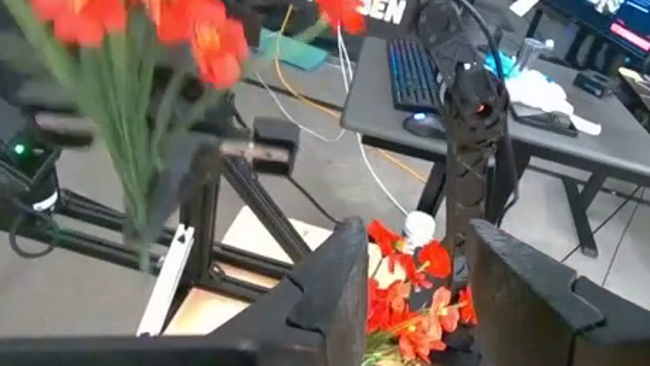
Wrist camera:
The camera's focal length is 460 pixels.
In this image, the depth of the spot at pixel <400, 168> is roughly 244.9 centimeters.
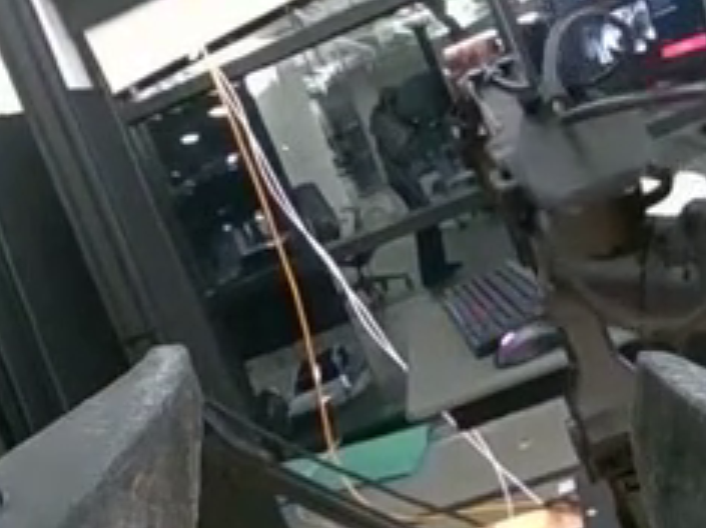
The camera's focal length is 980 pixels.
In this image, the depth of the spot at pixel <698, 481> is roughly 9.0 centimeters.
